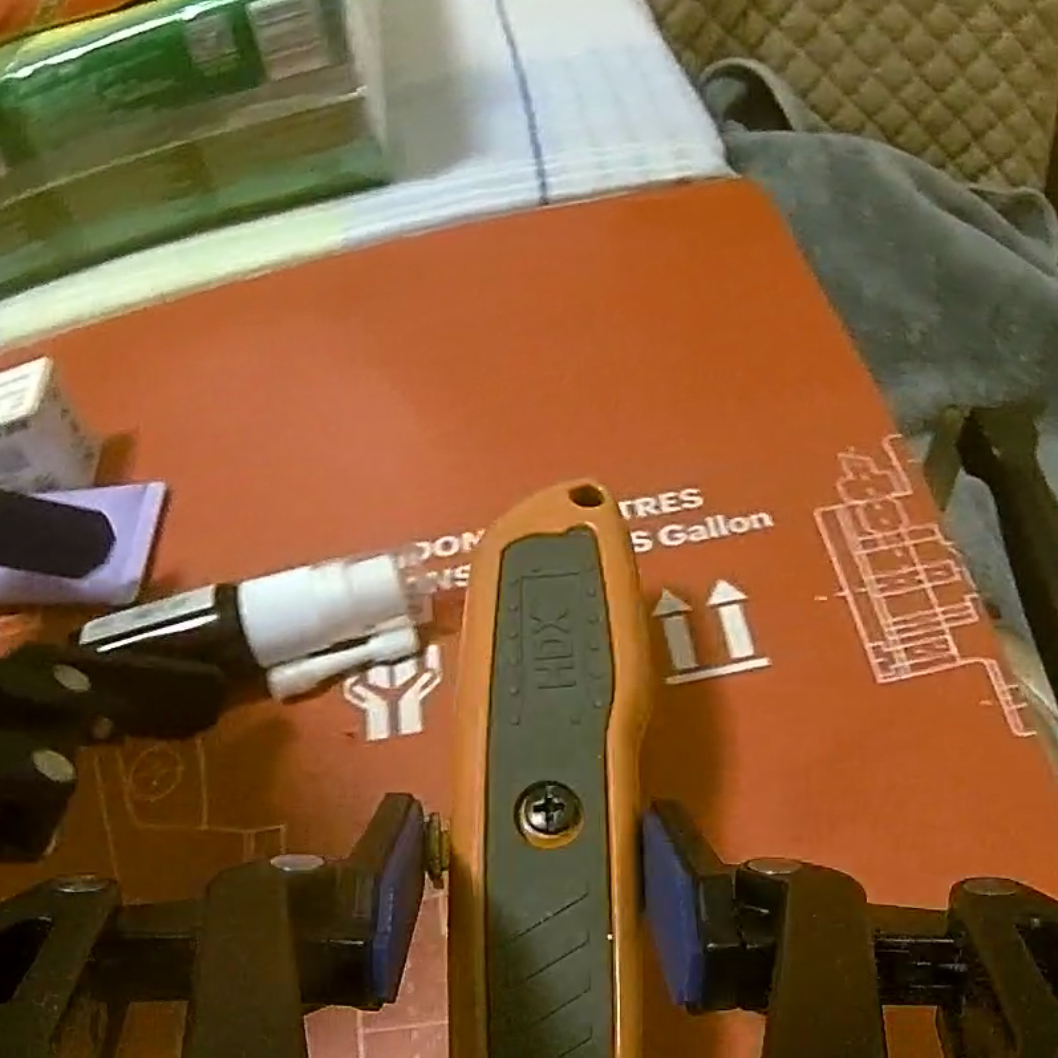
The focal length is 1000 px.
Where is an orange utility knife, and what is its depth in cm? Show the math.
Location: (552, 693)
Opposite edges: (452, 786), (638, 792)
Size in pixels = sqrt((638 - 452)^2 + (792 - 786)^2) = 186 px
True size: about 2.7 cm
Distance = focal length * true size / size in pixels = 1000 * 2.7 / 186 = 14.5 cm
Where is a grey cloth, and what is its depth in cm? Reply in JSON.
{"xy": [944, 279], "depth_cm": 57.2}
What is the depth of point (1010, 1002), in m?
0.066
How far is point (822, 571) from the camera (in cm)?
23.0
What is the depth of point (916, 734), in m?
0.201
